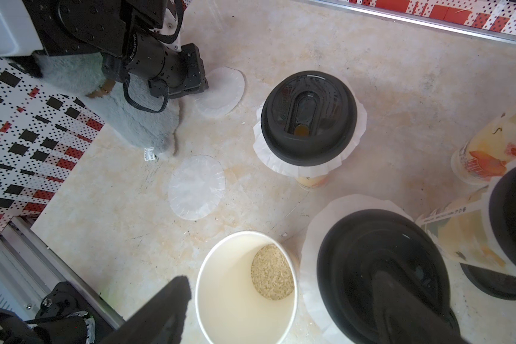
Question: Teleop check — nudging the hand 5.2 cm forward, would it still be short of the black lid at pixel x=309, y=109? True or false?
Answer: true

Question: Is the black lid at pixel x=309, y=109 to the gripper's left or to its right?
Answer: right

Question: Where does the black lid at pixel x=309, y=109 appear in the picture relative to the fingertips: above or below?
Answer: above

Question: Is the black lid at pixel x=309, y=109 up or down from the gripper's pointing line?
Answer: up

